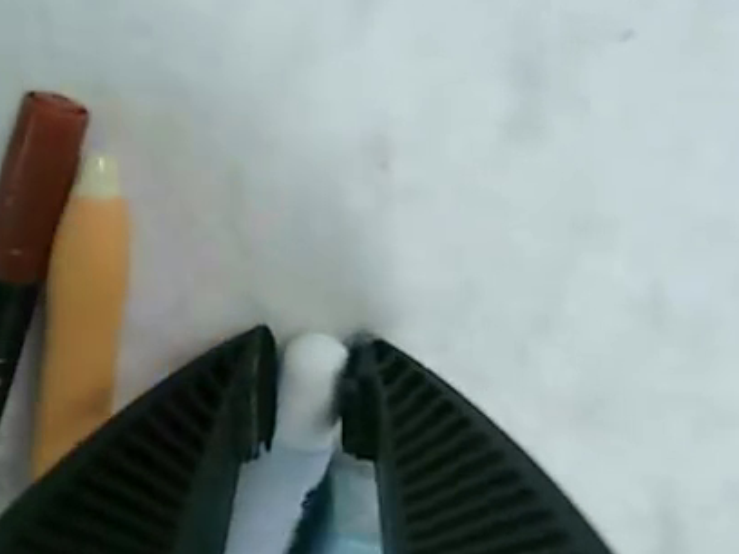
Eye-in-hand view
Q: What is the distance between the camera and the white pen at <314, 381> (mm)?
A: Roughly 133 mm
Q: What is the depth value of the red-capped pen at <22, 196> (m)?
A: Roughly 0.118 m
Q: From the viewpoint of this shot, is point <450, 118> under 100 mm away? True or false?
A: False
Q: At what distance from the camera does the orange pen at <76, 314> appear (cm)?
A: Roughly 12.4 cm
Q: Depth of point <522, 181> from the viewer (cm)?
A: Roughly 13.2 cm
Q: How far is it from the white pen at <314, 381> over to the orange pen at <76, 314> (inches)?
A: Roughly 1.5 in
